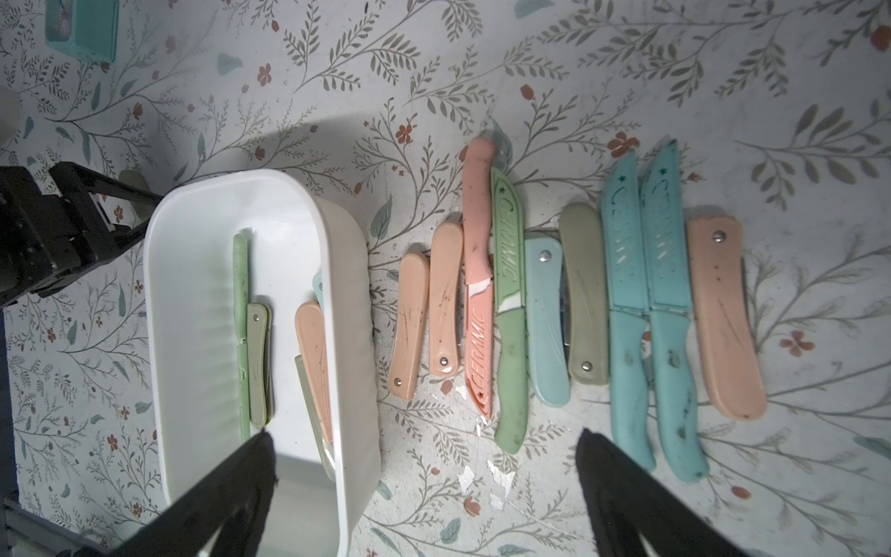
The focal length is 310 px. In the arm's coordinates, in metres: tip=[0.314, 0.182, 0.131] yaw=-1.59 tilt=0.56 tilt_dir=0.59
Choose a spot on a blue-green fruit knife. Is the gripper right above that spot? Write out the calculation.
Blue-green fruit knife: pixel (660, 192)
Where the gripper would land: (494, 355)
Error right in the picture ≈ 0.089 m
Error up in the picture ≈ 0.092 m
Picture right, in the arm's axes = (cos(yaw), sin(yaw)) = (cos(-1.59), sin(-1.59)) = (-0.019, -1.000)
Picture up, in the arm's axes = (-sin(yaw), cos(yaw)) = (1.000, -0.019)
Move = error right · picture right + error up · picture up = 0.089 · (-0.019, -1.000) + 0.092 · (1.000, -0.019) = (0.090, -0.091) m
New position = tip + move = (0.314, 0.182) + (0.090, -0.091) = (0.404, 0.091) m
Length of the move = √(0.090² + (-0.091)²) = 0.128 m
Lined up (within 0.02 m)? 0.128 ≥ 0.02, so no
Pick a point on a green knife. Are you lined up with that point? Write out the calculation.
Green knife: pixel (506, 202)
Where the gripper would land: (494, 355)
Error right in the picture ≈ 0.007 m
Error up in the picture ≈ 0.092 m
Picture right, in the arm's axes = (cos(yaw), sin(yaw)) = (cos(-1.59), sin(-1.59)) = (-0.019, -1.000)
Picture up, in the arm's axes = (-sin(yaw), cos(yaw)) = (1.000, -0.019)
Move = error right · picture right + error up · picture up = 0.007 · (-0.019, -1.000) + 0.092 · (1.000, -0.019) = (0.092, -0.009) m
New position = tip + move = (0.314, 0.182) + (0.092, -0.009) = (0.406, 0.173) m
Length of the move = √(0.092² + (-0.009)²) = 0.092 m
Lined up (within 0.02 m)? 0.092 ≥ 0.02, so no
